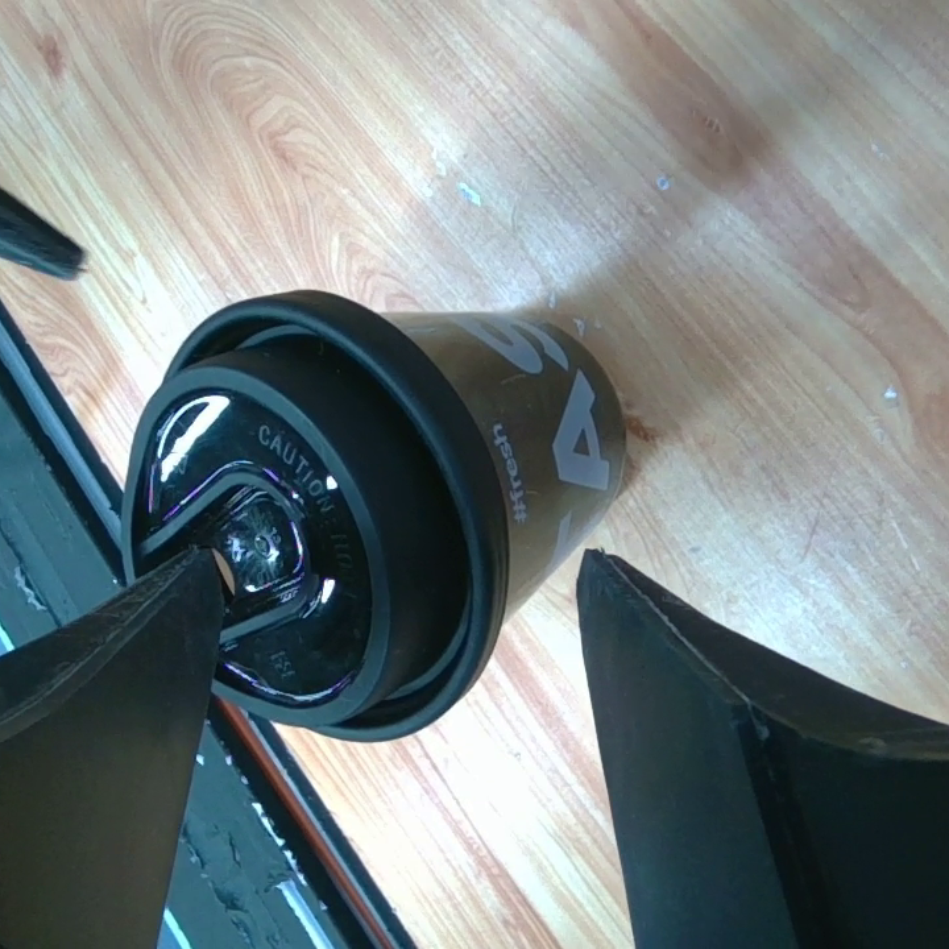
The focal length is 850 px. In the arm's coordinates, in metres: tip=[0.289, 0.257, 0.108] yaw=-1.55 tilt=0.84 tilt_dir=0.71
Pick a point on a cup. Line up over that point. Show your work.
Cup: pixel (384, 452)
Going straight down, the gripper lands at: (395, 569)
Gap right in the image ≈ 0.001 m
Gap up in the image ≈ 0.022 m
Image right, in the arm's axes = (cos(yaw), sin(yaw)) = (cos(-1.55), sin(-1.55)) = (0.021, -1.000)
Image up, in the arm's axes = (-sin(yaw), cos(yaw)) = (1.000, 0.021)
Move = gap right · image right + gap up · image up = 0.001 · (0.021, -1.000) + 0.022 · (1.000, 0.021) = (0.022, -0.001) m
Target = tip + move = (0.289, 0.257) + (0.022, -0.001) = (0.311, 0.256) m
Distance to move = √(0.022² + (-0.001)²) = 0.022 m
Already lined up (within 0.02 m)? 0.022 ≥ 0.02, so no
